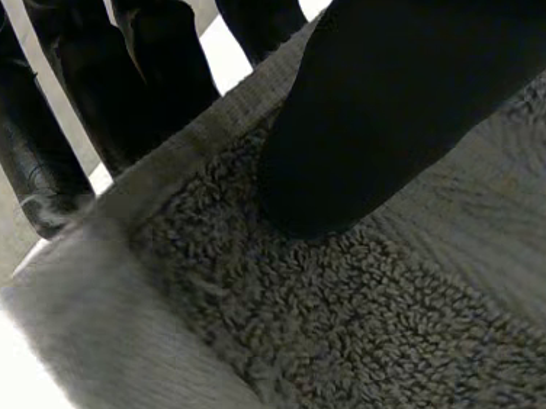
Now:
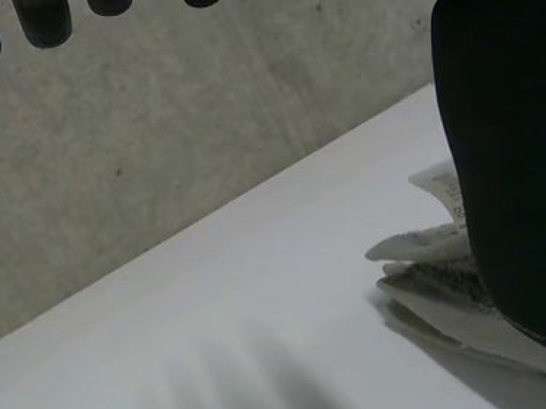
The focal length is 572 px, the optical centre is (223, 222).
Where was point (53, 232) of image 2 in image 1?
out of view
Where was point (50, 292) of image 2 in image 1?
[2, 259]
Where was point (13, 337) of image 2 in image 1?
out of view
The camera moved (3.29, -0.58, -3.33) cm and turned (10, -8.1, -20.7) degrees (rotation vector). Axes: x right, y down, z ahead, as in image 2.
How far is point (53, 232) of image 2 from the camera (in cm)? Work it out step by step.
Match in image 1: out of view, so can't triangulate
Estimated depth ~ 66.9 cm
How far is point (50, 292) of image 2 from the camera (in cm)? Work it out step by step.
Match in image 1: (2, 259)
Lens distortion: small
With the camera's turn undone = (2, 259) rotated by (-10, 8.1, 20.7) degrees = (70, 290)
Shift in x = 70 - 50 = 20 px
Pixels from centre = 70 - 223 = -153 px
Depth = (focal length * move right - pixels from centre * move ahead) / shift = (572 * 3.29 - (-153) * (-3.33)) / 20 = (1881.88 - 509.49) / 20 = 1372.39 / 20 = 68.6 cm
